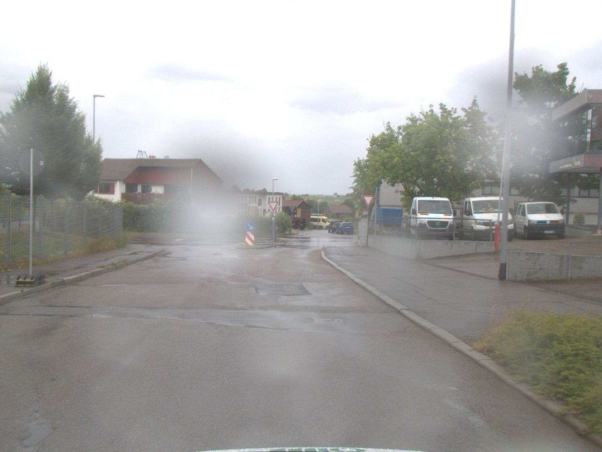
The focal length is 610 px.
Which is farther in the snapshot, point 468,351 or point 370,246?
point 370,246

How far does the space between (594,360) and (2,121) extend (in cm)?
2631

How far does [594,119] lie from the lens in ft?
121

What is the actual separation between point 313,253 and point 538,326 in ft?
77.7

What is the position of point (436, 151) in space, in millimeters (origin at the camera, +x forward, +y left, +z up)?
(37100, -8244, 4287)

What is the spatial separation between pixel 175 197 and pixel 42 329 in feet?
214

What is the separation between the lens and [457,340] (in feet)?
26.1

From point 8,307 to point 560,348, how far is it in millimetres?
9497

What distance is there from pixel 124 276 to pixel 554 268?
1150 centimetres

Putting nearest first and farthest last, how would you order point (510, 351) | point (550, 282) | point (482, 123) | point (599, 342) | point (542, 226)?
point (599, 342) < point (510, 351) < point (550, 282) < point (542, 226) < point (482, 123)

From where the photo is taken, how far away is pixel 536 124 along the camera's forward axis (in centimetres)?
4235

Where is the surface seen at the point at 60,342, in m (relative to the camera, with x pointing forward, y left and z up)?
(7.71, 3.09, -1.42)

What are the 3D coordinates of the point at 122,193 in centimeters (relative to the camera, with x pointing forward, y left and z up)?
(7351, 2170, 381)

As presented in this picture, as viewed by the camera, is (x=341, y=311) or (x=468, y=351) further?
(x=341, y=311)

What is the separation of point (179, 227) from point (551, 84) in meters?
39.3

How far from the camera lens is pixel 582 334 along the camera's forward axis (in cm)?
605

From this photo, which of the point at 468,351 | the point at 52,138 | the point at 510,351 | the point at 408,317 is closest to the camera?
the point at 510,351

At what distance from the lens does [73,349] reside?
7378 mm

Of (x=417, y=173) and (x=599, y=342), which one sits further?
(x=417, y=173)

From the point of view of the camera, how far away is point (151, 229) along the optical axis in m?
65.3

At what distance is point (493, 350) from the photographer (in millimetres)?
7193

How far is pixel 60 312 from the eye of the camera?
10.5 m

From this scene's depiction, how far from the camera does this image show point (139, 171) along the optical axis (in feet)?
249
